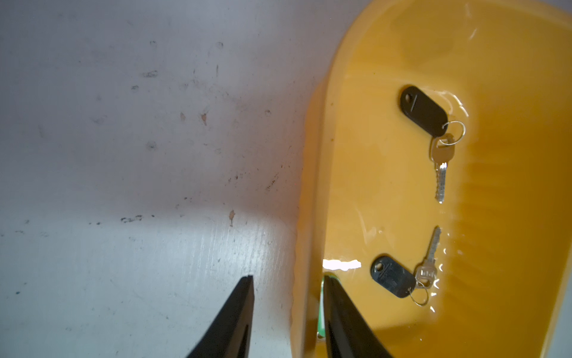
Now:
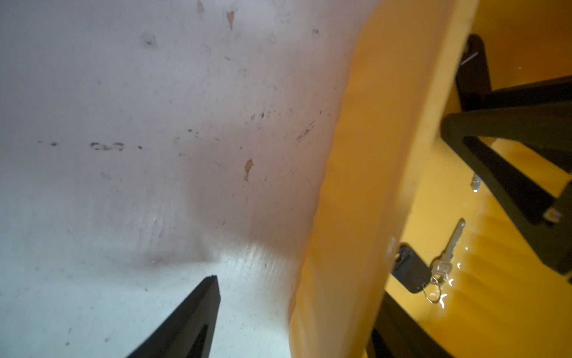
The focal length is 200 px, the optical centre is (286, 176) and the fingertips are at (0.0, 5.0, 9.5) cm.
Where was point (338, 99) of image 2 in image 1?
[296, 154]
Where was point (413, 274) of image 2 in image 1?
[397, 281]
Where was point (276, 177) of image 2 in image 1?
[254, 220]
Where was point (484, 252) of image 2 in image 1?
[461, 255]
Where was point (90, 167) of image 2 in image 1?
[121, 234]
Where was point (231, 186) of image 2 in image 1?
[220, 232]
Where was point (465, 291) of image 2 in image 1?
[452, 292]
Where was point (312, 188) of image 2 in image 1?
[285, 224]
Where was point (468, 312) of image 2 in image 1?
[457, 311]
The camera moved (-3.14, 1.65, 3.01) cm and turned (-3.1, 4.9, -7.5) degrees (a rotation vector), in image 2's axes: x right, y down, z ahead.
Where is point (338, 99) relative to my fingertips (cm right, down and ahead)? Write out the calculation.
In image 1: (296, 154)
Lens distortion: small
Without the rotation = (296, 154) rotated by (3.1, -4.9, 7.5) degrees = (282, 143)
Disparity in x = 282 − 338 = -56 px
Pixels from centre = 282 − 286 = -4 px
Depth = (focal length × move right − pixels from centre × move ahead) / disparity = (200 × (-3.14) − (-4) × 3.01) / (-56) = (-628 − (-12.04)) / (-56) = -615.96 / (-56) = 11.0 cm
Right of the camera ≈ 2.9 cm
Down from the camera ≈ -3.9 cm
From the fingertips = (right, down, depth) − fingertips = (2.9, -3.9, 11.0) − (0.0, 5.0, 9.5) = (2.9, -8.9, 1.5) cm
If I closed now, would that point be between the fingertips? no
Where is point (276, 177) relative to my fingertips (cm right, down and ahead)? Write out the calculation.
In image 1: (254, 220)
Lens distortion: small
Without the rotation = (254, 220) rotated by (3.1, -4.9, 7.5) degrees = (232, 204)
Disparity in x = 232 − 276 = -44 px
Pixels from centre = 232 − 286 = -54 px
Depth = (focal length × move right − pixels from centre × move ahead) / disparity = (200 × (-3.14) − (-54) × 3.01) / (-44) = (-628 − (-162.54)) / (-44) = -465.46 / (-44) = 10.6 cm
Right of the camera = (x − centre x) × depth / focal length = (276 − 286) × 10.6 / 200 = -0.5 cm
Down from the camera = (y − centre y) × depth / focal length = (177 − 176) × 10.6 / 200 = 0.1 cm
From the fingertips = (right, down, depth) − fingertips = (-0.5, 0.1, 10.6) − (0.0, 5.0, 9.5) = (-0.5, -4.9, 1.1) cm
If I closed now, would that point be between the fingertips? no
